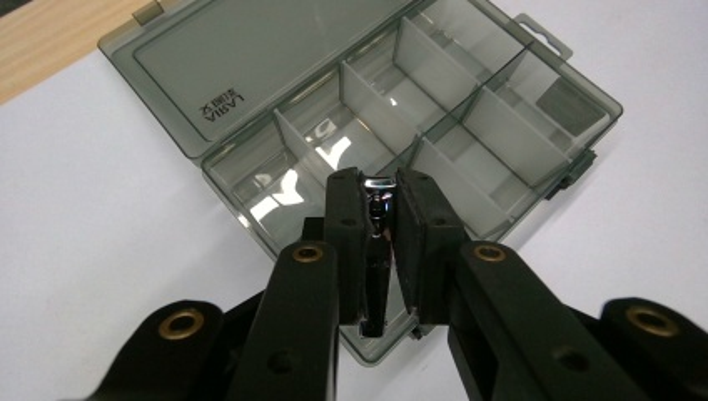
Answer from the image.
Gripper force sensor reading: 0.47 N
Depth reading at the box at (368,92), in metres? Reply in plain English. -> It's roughly 0.202 m from the lens.
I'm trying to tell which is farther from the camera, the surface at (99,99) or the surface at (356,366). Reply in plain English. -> The surface at (99,99) lies farther out.
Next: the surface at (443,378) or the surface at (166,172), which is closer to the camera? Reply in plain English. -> That's the surface at (443,378).
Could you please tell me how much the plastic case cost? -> I'm sorry, but the photo doesn't show what the plastic case cost.
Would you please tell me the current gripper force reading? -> The gripper force sensor reads 0.47 N.
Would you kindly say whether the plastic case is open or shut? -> The plastic case is open.
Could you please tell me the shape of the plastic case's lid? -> Rectangular with rounded corners
